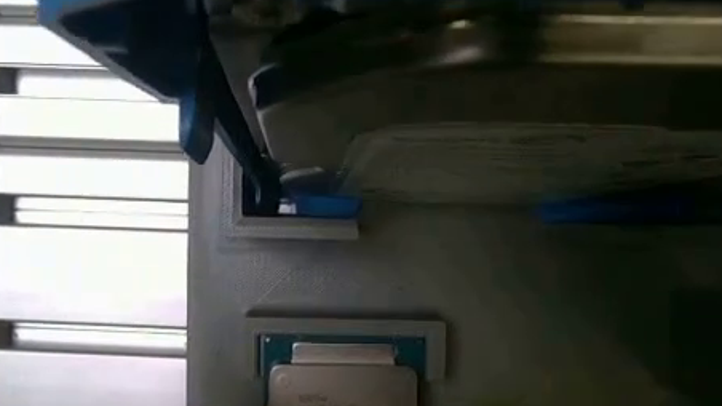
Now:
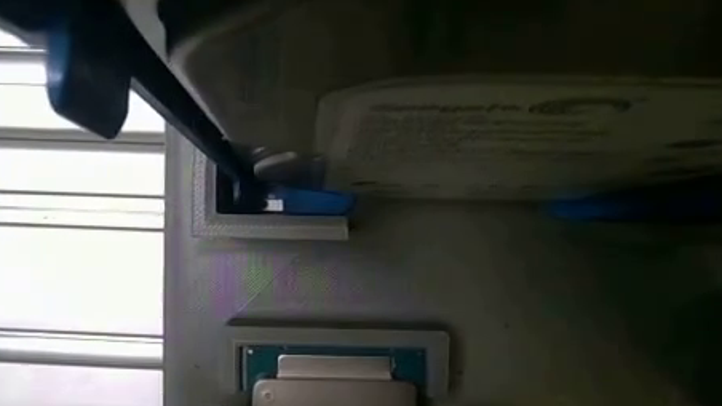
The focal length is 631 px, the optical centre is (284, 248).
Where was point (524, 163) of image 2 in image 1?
[510, 173]
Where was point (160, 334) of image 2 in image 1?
[184, 326]
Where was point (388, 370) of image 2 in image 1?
[392, 356]
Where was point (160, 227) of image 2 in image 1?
[184, 228]
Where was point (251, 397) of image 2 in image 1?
[268, 381]
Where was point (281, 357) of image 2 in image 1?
[296, 345]
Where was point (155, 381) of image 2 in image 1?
[179, 368]
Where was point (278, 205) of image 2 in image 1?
[292, 208]
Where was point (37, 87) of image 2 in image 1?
[71, 100]
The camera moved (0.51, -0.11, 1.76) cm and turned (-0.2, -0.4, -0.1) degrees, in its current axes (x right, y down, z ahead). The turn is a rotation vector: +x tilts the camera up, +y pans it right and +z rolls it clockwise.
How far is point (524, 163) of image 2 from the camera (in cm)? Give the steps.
Match in image 1: (510, 173)
Lens distortion: small
With the camera's turn undone = (510, 173) rotated by (0.2, 0.4, 0.1) degrees = (515, 171)
Shift in x = 515 - 524 = -9 px, too small to triangulate
Depth by eye ≈ 9.3 cm
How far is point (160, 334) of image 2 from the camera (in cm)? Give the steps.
Match in image 1: (184, 326)
Lens distortion: small
With the camera's turn undone = (184, 326) rotated by (0.2, 0.4, 0.1) degrees = (188, 324)
Shift in x = 188 - 160 = 28 px
Pixels from centre = 188 - 284 = -96 px
Depth = (focal length × move right - pixels from centre × move ahead) / shift = (631 × 0.51 - (-96) × 1.76) / 28 = (321.81 - (-168.96)) / 28 = 490.77 / 28 = 17.5 cm
